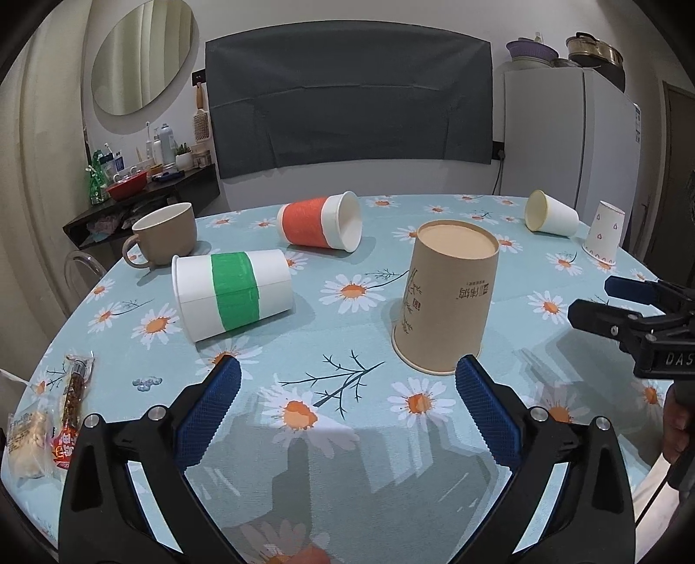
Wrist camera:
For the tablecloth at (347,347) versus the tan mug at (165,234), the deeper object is the tan mug.
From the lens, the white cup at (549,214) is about 32.9cm away.
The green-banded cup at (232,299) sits 18.0cm from the camera.
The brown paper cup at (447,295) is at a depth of 14.0cm.
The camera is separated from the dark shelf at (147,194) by 65.6cm.
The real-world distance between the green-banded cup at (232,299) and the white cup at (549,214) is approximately 45.2cm.
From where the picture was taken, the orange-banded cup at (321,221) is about 28.6cm away.
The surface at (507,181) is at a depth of 101.0cm.
